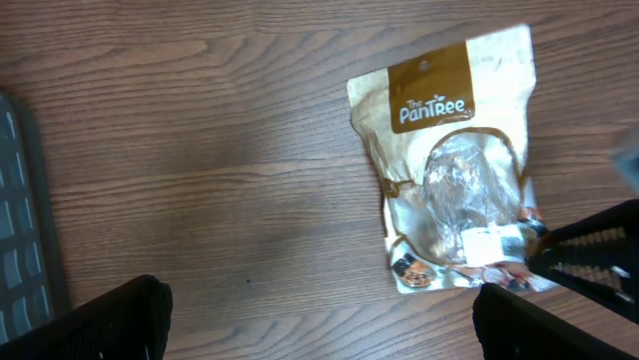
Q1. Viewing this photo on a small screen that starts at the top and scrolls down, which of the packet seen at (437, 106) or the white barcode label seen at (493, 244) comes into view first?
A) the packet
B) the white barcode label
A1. A)

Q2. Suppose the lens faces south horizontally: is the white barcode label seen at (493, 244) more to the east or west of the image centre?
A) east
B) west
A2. B)

